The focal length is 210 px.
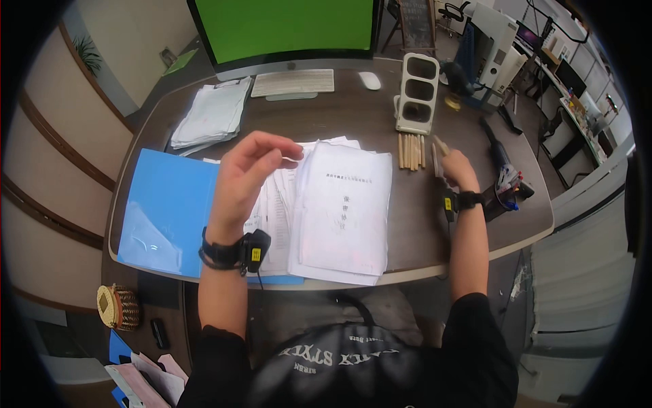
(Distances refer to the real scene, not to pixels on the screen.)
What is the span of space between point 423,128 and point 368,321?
55.4cm

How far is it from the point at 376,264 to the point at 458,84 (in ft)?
2.222

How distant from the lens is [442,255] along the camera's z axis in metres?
0.446

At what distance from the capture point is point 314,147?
49.5cm

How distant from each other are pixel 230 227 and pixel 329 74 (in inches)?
25.09

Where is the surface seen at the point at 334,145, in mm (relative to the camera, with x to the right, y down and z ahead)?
(32, -151, 508)

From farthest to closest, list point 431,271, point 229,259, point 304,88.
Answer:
point 304,88
point 431,271
point 229,259

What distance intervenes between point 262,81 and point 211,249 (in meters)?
0.644

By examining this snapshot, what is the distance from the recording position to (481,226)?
0.335 m

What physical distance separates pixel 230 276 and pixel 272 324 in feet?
1.099

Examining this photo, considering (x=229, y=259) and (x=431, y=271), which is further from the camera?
(x=431, y=271)

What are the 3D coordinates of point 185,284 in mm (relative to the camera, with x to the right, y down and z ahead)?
(-448, 260, 545)

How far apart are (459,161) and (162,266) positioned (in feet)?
2.377

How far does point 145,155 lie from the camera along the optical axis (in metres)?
0.410

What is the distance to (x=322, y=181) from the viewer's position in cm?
49.0

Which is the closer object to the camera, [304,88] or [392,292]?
[392,292]

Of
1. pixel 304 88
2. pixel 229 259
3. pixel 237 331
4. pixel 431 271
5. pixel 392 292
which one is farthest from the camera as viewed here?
pixel 304 88

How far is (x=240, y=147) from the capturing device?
22.7 centimetres

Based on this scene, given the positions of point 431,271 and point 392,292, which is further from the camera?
point 392,292

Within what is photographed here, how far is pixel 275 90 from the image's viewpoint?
24.75 inches

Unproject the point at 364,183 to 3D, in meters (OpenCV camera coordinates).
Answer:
(0.101, -0.052, 0.492)

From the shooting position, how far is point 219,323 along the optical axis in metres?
0.287

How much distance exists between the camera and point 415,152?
0.517 metres
